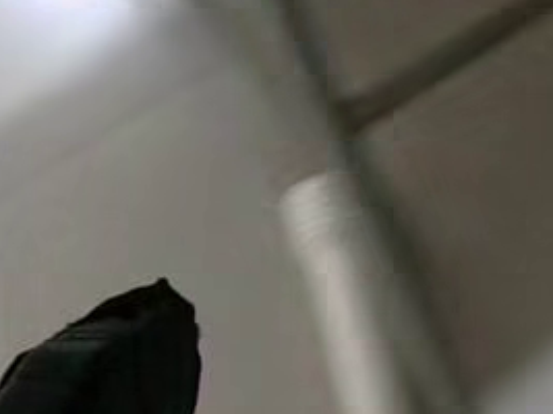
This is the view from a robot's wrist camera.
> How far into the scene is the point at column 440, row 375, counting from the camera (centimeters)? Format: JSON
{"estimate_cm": 47.6}
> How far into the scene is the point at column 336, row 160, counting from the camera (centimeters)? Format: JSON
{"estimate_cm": 44.5}
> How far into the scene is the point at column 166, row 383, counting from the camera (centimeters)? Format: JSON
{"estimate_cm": 9.7}
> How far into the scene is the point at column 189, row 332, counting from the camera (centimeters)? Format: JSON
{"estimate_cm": 10.4}
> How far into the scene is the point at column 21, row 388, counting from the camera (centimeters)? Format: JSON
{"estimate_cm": 7.9}
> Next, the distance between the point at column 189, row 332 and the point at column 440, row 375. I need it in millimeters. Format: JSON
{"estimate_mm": 395}
